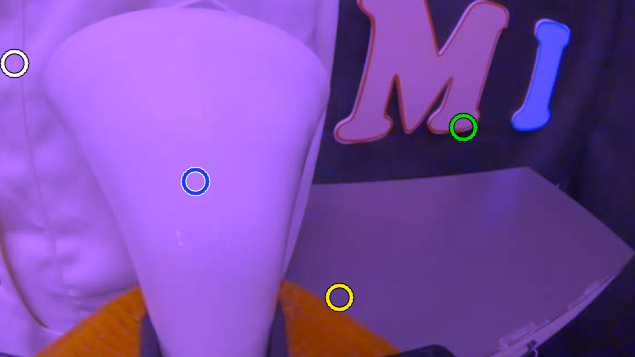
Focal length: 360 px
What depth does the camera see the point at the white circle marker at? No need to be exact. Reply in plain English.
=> Close to 10 centimeters.
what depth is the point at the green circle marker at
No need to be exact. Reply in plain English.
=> Roughly 68 centimeters.
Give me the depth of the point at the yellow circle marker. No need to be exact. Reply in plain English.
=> Estimated at 34 centimeters.
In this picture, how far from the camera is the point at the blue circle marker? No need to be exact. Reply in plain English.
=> It's roughly 9 centimeters from the lens.
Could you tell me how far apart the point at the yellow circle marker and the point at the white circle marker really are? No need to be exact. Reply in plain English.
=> About 34 centimeters, straight-line.
